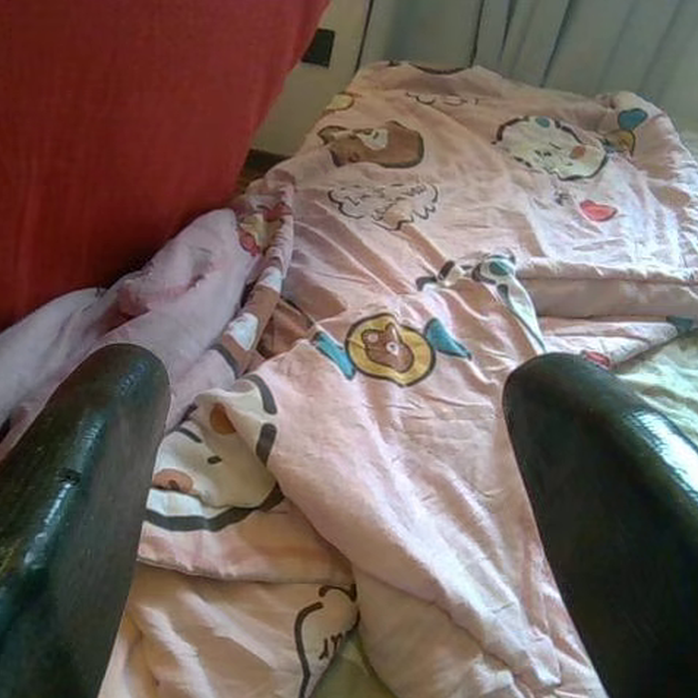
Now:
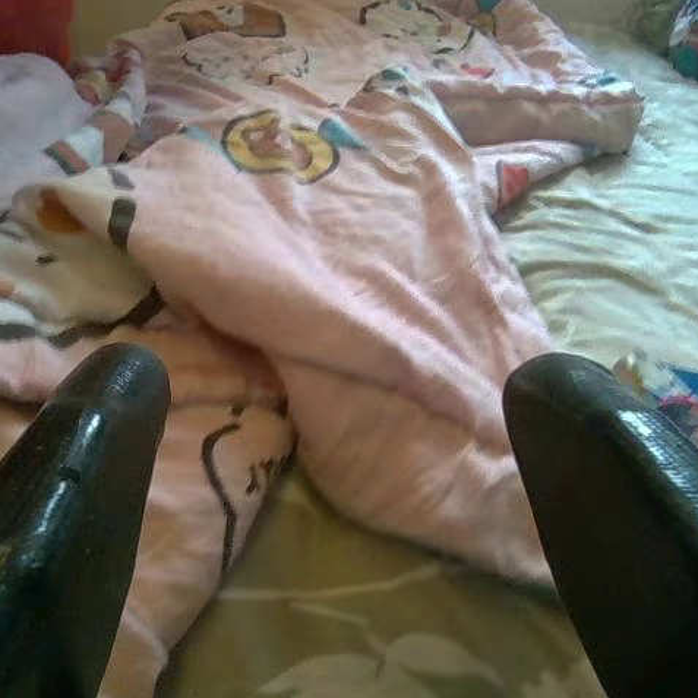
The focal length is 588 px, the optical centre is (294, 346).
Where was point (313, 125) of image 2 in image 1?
[420, 326]
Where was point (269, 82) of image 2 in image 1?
[398, 228]
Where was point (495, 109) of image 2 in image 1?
[594, 288]
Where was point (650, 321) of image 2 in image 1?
hidden
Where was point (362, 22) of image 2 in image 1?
[498, 140]
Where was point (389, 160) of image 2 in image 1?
[477, 367]
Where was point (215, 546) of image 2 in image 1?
[294, 693]
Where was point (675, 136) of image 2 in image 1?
out of view
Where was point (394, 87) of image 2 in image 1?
[497, 282]
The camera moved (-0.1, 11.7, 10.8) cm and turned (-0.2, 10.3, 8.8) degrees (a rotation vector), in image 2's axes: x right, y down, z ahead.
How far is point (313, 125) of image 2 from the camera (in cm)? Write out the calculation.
Match in image 1: (420, 326)
Lens distortion: small
With the camera's turn undone = (420, 326) rotated by (0.2, -10.3, -8.8) degrees = (308, 314)
Shift in y = 314 - 125 = 189 px
Pixels from centre = 314 - 346 = -32 px
Depth = (focal length * move down - pixels from centre * move ahead) / shift = (588 * 11.7 - (-32) * 10.8) / 189 = (6879.6 - (-345.6)) / 189 = 7225.2 / 189 = 38.2 cm
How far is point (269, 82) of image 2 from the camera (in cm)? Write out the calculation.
Match in image 1: (398, 228)
Lens distortion: small
With the camera's turn undone = (398, 228) rotated by (0.2, -10.3, -8.8) degrees = (273, 221)
Shift in y = 221 - 82 = 139 px
Pixels from centre = 221 - 346 = -125 px
Depth = (focal length * move down - pixels from centre * move ahead) / shift = (588 * 11.7 - (-125) * 10.8) / 139 = (6879.6 - (-1350)) / 139 = 8229.6 / 139 = 59.2 cm
